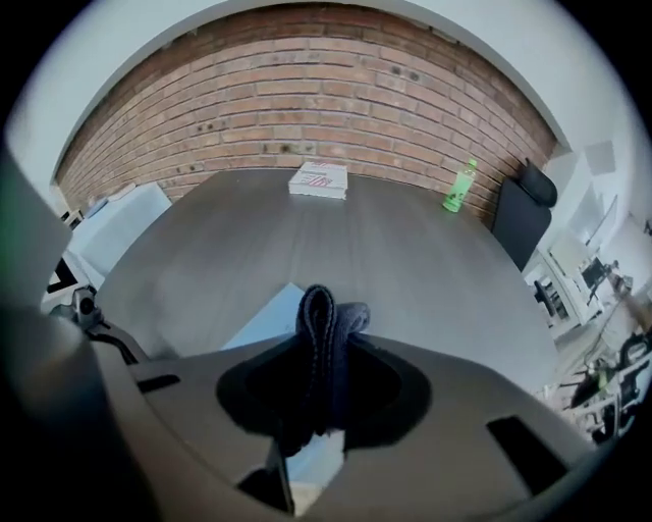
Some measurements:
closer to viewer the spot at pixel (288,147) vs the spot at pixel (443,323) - the spot at pixel (443,323)
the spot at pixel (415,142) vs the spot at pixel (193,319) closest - the spot at pixel (193,319)
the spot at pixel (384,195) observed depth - 48.7 centimeters
